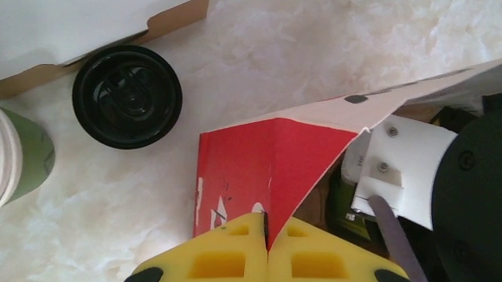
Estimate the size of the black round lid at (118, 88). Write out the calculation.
Real size ≈ 9.0 cm
Edges: (89, 59), (165, 135)
Size in the image = √((165 − 89)² + (135 − 59)²) = 107 px
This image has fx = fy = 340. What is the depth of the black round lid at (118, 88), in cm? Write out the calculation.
Distance from the camera = focal length × real size / size in the image = 340 × 9.0 / 107 = 28.6 cm
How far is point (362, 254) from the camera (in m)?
0.070
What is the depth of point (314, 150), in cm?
8.0
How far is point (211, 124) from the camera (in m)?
0.341
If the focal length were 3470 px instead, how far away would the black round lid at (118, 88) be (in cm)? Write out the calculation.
Distance from the camera = focal length × real size / size in the image = 3470 × 9.0 / 107 = 291.9 cm
